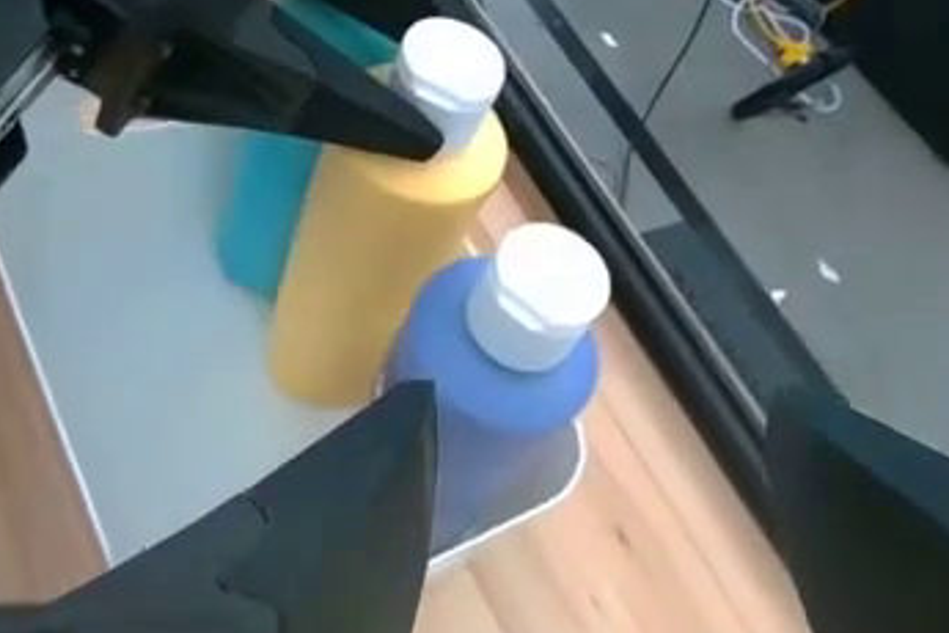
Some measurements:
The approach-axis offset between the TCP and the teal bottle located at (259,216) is 9 in.
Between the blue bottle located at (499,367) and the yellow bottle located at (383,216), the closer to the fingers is the blue bottle.
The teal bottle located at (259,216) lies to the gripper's left.
